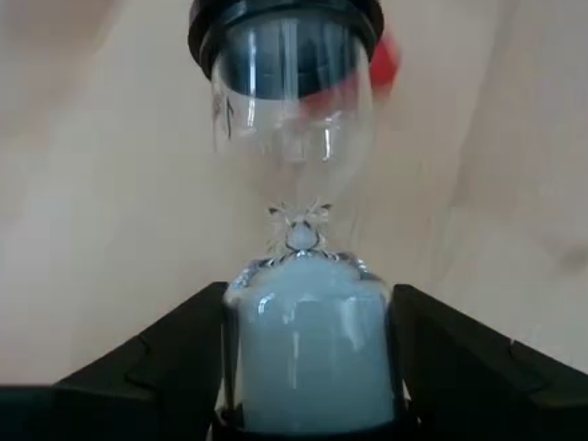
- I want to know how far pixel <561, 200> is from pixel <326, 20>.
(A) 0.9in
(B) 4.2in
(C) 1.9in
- (B) 4.2in
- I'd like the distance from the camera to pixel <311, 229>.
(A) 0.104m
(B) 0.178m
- (A) 0.104m
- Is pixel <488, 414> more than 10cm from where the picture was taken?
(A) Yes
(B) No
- (B) No
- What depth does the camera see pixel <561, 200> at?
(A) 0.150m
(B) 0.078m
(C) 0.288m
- (A) 0.150m
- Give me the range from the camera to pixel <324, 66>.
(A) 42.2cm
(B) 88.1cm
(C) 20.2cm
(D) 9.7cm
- (D) 9.7cm
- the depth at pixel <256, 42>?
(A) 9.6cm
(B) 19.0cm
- (A) 9.6cm
